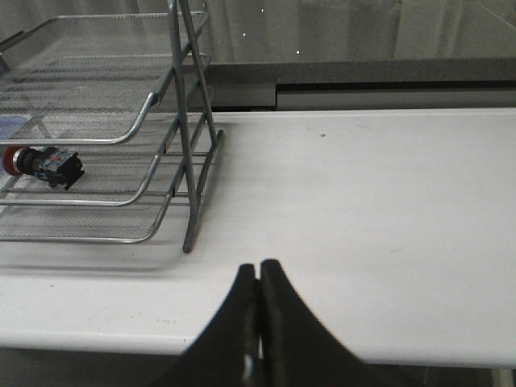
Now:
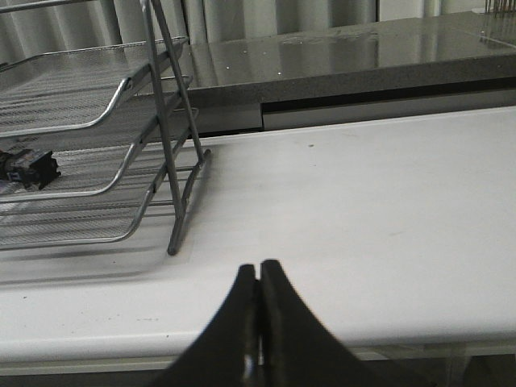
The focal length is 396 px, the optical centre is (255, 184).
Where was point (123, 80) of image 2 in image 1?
[149, 93]
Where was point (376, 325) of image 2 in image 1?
[370, 347]
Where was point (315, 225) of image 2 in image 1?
[322, 232]
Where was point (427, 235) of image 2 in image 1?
[425, 256]
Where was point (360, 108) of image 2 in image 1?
[375, 96]
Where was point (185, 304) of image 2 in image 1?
[200, 308]
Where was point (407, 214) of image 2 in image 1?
[409, 230]
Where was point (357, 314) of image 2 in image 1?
[354, 335]
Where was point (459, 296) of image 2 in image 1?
[446, 325]
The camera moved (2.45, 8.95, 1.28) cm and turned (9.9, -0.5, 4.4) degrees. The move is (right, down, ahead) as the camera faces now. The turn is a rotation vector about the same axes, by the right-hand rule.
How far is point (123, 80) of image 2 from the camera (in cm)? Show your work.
In image 1: (149, 93)
Lens distortion: small
With the camera's turn undone = (149, 93) rotated by (-9.9, 0.5, -4.4) degrees = (151, 171)
Parallax in y = 171 - 80 = 91 px
Pixels from centre = 171 - 184 = -13 px
Depth = (focal length * move down - pixels from centre * move ahead) / parallax = (396 * 8.95 - (-13) * 1.28) / 91 = (3544.2 - (-16.64)) / 91 = 3560.84 / 91 = 39.1 cm
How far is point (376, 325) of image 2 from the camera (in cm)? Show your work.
In image 1: (370, 347)
Lens distortion: small
With the camera's turn undone = (370, 347) rotated by (-9.9, 0.5, -4.4) degrees = (401, 424)
Parallax in y = 424 - 325 = 99 px
Pixels from centre = 424 - 184 = 240 px
Depth = (focal length * move down - pixels from centre * move ahead) / parallax = (396 * 8.95 - 240 * 1.28) / 99 = (3544.2 - 307.2) / 99 = 3237 / 99 = 32.7 cm
